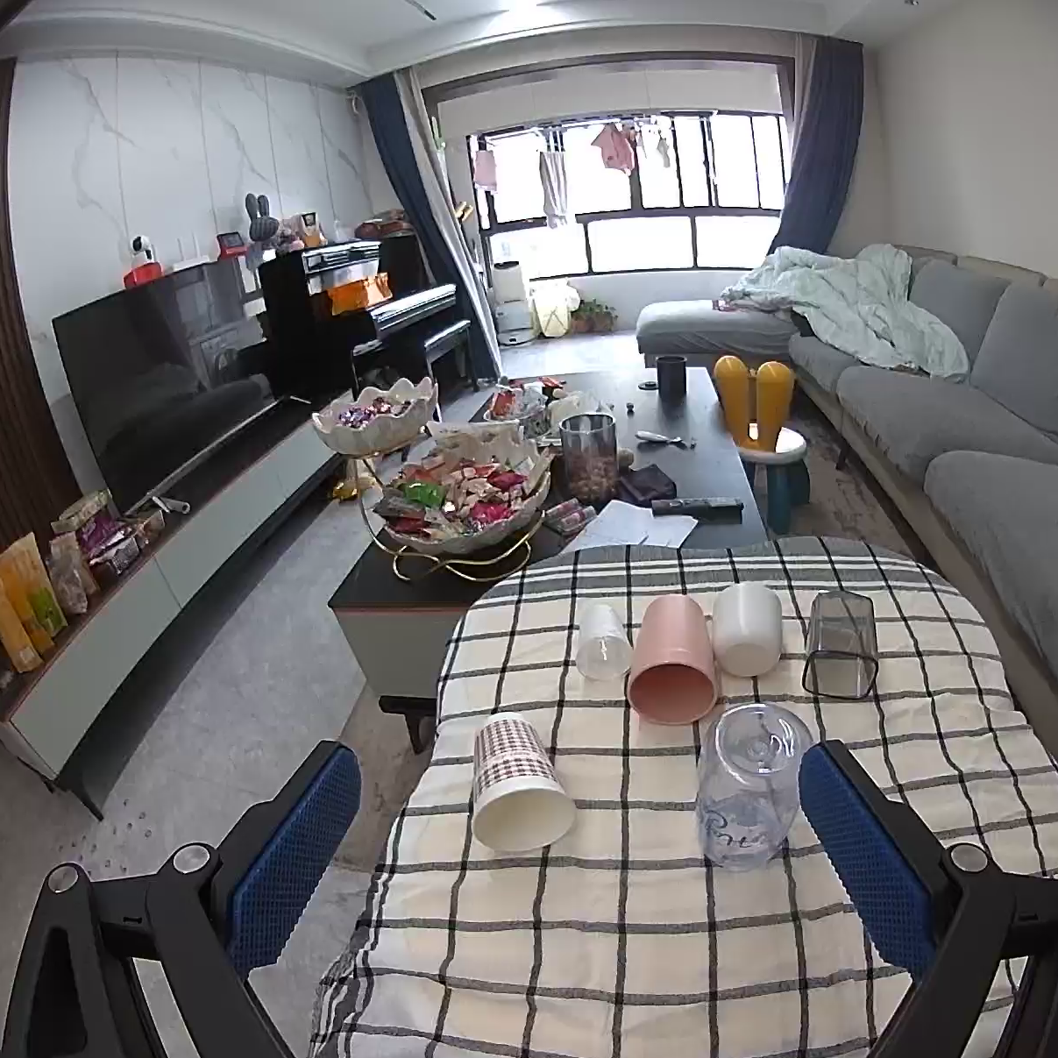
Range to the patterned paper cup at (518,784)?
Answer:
From the lens, the patterned paper cup at (518,784) is about 339 mm away.
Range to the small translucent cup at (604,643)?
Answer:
From the lens, the small translucent cup at (604,643) is about 475 mm away.
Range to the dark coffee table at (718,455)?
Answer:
From the lens, the dark coffee table at (718,455) is about 1079 mm away.
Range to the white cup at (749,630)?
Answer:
From the lens, the white cup at (749,630) is about 450 mm away.
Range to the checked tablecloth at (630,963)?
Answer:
From the lens, the checked tablecloth at (630,963) is about 289 mm away.
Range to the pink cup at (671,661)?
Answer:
From the lens, the pink cup at (671,661) is about 410 mm away.
